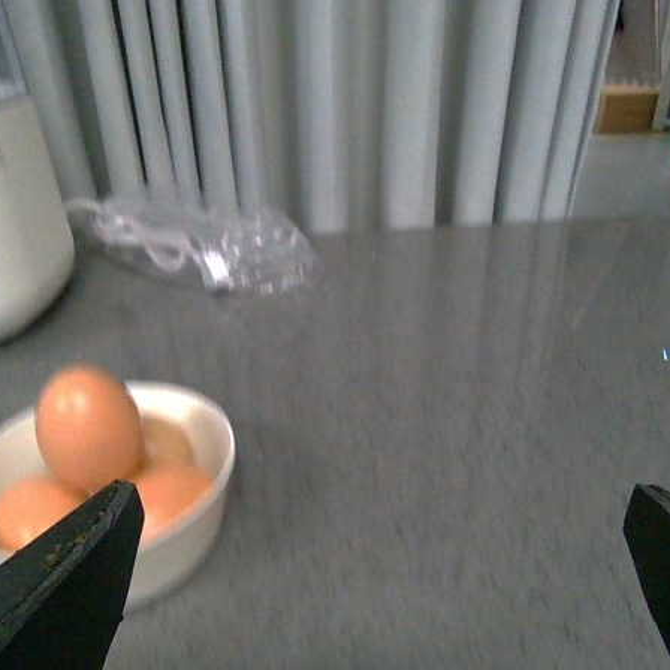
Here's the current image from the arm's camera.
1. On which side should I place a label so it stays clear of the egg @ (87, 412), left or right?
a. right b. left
a
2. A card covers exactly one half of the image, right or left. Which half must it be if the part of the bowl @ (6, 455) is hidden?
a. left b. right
a
